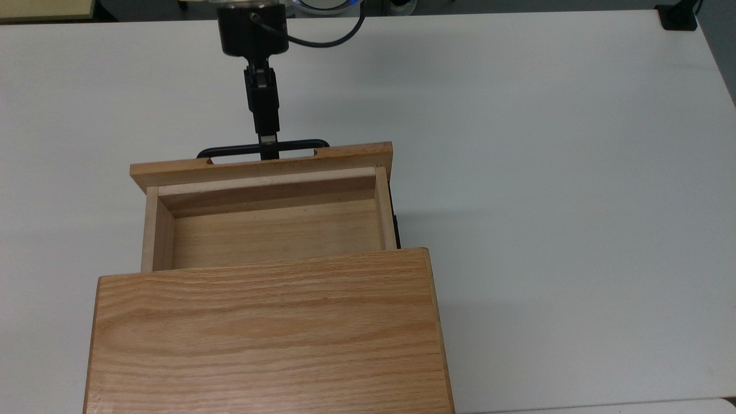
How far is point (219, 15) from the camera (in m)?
0.549
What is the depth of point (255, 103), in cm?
54.8
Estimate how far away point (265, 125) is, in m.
0.571
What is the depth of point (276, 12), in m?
0.549
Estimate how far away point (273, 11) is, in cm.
54.5
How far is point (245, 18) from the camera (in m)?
0.536
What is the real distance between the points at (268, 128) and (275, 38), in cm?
9.7
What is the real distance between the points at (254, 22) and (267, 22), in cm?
1.3
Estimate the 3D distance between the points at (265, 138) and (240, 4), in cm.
14.7
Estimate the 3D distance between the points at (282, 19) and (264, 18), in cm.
2.4
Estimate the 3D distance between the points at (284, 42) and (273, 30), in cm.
2.1
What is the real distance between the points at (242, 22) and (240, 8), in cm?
5.8
